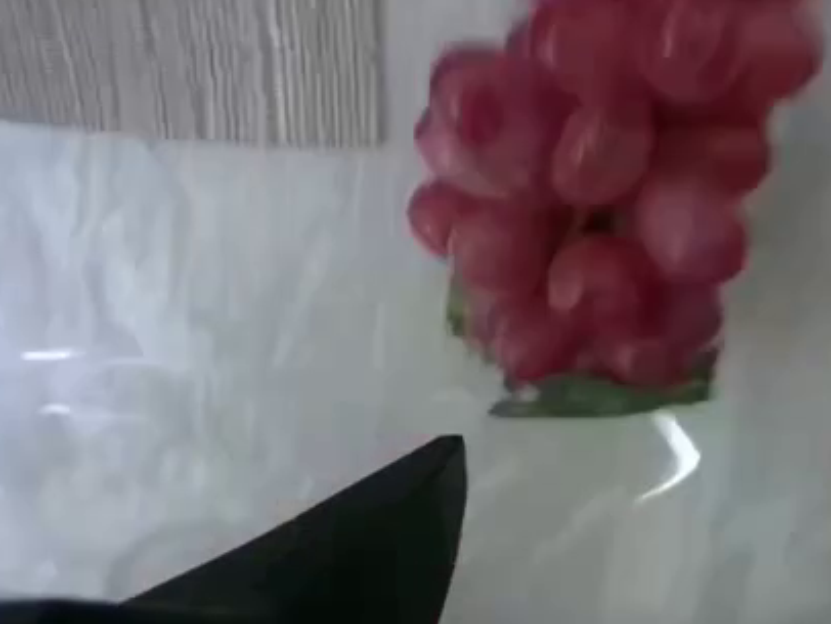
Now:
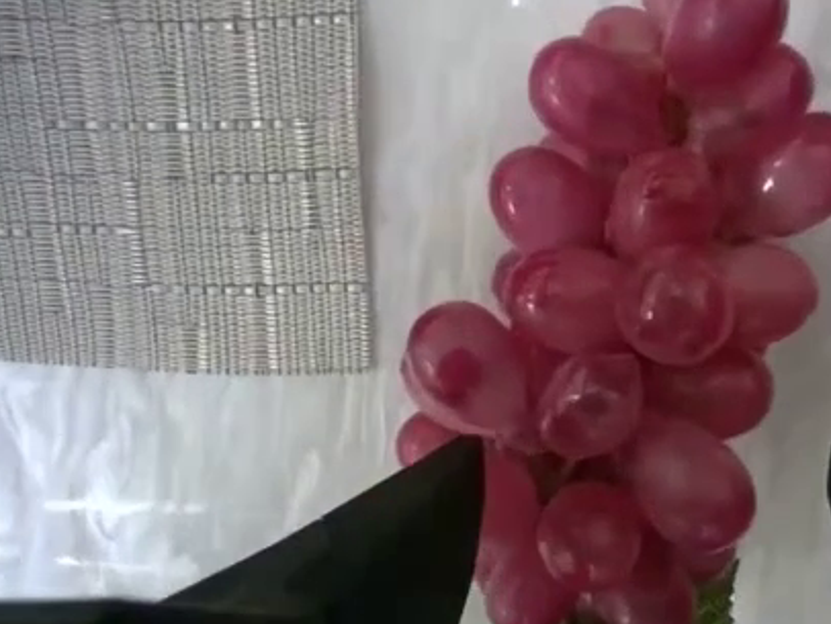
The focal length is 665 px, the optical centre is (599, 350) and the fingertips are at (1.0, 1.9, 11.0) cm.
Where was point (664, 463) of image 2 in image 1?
[668, 212]
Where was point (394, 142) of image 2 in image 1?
out of view
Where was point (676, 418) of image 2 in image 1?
[681, 172]
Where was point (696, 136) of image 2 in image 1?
out of view
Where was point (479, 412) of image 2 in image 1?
[496, 160]
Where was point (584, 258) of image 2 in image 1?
[603, 6]
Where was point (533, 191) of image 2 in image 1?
out of view
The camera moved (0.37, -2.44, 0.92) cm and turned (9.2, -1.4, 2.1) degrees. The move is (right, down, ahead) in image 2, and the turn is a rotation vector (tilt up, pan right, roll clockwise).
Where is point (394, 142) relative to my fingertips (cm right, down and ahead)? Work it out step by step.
In image 1: out of view, so can't triangulate
Depth by eye ~ 13.3 cm
Right of the camera = (x - centre x) * depth / focal length = (394 - 599) * 13.3 / 665 = -4.1 cm
Down from the camera = (y - centre y) * depth / focal length = (142 - 350) * 13.3 / 665 = -4.2 cm
Offset = (right, down, depth) - fingertips = (-4.1, -4.2, 13.3) - (1.0, 1.9, 11.0) = (-5.1, -6.1, 2.3) cm
If I closed now, would that point be between the fingertips? no
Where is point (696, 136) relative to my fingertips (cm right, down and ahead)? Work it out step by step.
In image 1: out of view, so can't triangulate
Depth by eye ~ 10.1 cm
Right of the camera = (x - centre x) * depth / focal length = (696 - 599) * 10.1 / 665 = 1.5 cm
Down from the camera = (y - centre y) * depth / focal length = (136 - 350) * 10.1 / 665 = -3.3 cm
Offset = (right, down, depth) - fingertips = (1.5, -3.3, 10.1) - (1.0, 1.9, 11.0) = (0.5, -5.2, -0.9) cm
If I closed now, would that point be between the fingertips? no
